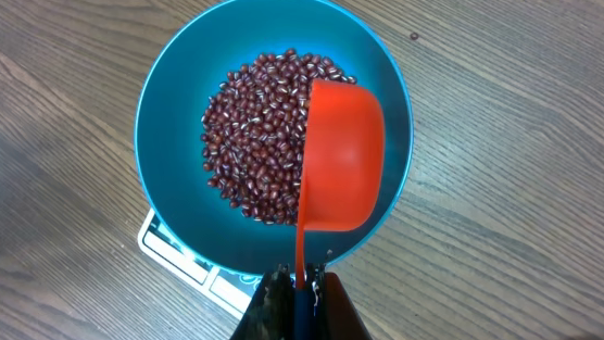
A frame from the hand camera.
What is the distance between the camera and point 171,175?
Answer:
0.237 m or so.
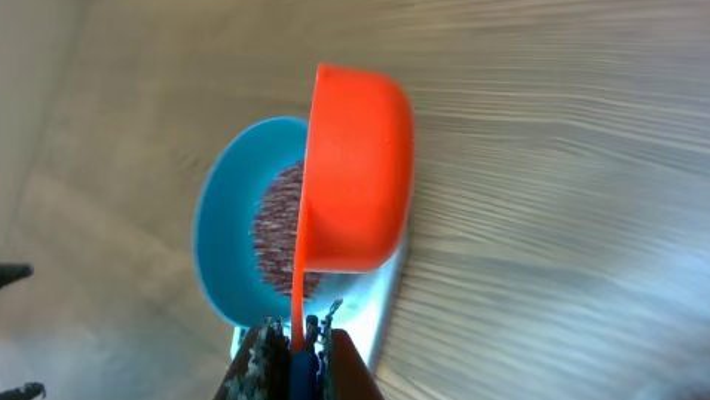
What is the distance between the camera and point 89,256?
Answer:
0.705 m or so.
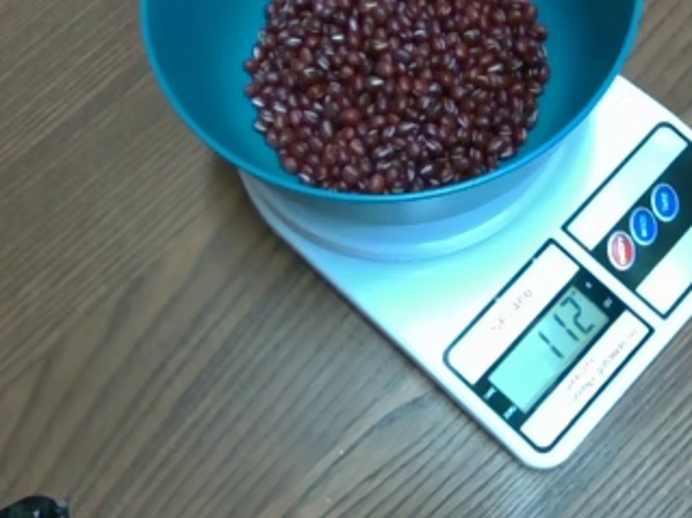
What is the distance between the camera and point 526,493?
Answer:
0.269 m or so.
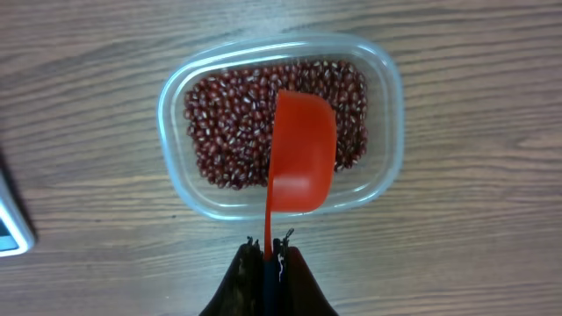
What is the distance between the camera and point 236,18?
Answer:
0.232 m or so.
